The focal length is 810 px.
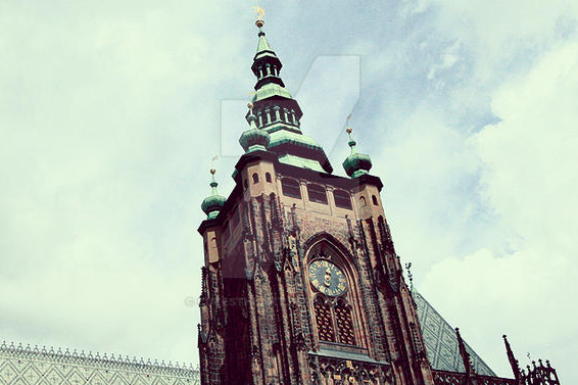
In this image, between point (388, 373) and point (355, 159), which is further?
point (355, 159)

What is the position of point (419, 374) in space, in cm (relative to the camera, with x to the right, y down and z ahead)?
(560, 781, 3491)

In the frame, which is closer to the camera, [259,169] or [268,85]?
[259,169]

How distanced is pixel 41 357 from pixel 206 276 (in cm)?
1092

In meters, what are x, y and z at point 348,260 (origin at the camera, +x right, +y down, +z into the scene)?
(2.86, 3.27, 38.71)

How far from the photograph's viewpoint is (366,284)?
38.0 m

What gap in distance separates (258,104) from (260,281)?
1436cm

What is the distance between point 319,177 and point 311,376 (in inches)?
465

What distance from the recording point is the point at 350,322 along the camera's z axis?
37.1m

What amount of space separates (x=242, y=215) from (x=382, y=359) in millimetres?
9420

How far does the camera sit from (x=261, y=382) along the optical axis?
107 ft

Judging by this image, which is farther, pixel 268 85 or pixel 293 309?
pixel 268 85

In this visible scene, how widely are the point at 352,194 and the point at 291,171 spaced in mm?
3502

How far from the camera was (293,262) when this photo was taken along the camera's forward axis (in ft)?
119

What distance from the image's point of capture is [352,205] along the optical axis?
135 ft

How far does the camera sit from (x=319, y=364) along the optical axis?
1335 inches

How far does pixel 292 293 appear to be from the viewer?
115 feet

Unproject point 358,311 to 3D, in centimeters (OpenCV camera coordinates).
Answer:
(323, 551, 3741)

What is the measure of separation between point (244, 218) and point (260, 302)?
527cm

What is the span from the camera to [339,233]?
39.5 m

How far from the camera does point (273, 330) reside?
3401cm
